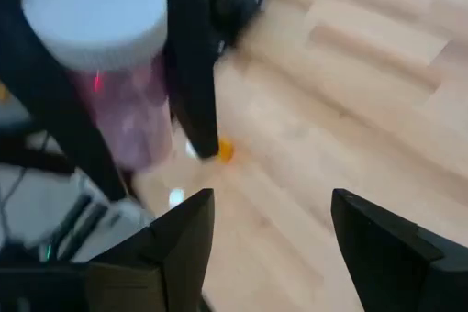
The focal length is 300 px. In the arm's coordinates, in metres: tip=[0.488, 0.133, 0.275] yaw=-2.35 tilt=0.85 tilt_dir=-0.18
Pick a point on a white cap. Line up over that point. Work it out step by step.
White cap: pixel (96, 19)
Going straight down, the gripper lands at: (391, 230)
Gap right in the image ≈ 0.008 m (measured parallel to the ground, though from here the point appears left of the landing spot)
Gap up in the image ≈ 0.020 m
Image right, in the arm's axes = (cos(yaw), sin(yaw)) = (cos(-2.35), sin(-2.35)) = (-0.703, -0.711)
Image up, in the arm's axes = (-sin(yaw), cos(yaw)) = (0.711, -0.703)
Move = gap right × image right + gap up × image up = 0.008 × (-0.703, -0.711) + 0.020 × (0.711, -0.703) = (0.009, -0.020) m
Goal = tip + move = (0.488, 0.133) + (0.009, -0.020) = (0.497, 0.113) m
Length of the move = √(0.009² + (-0.020)²) = 0.022 m
Lined up to begin with (within 0.02 m)? 0.022 ≥ 0.02, so no
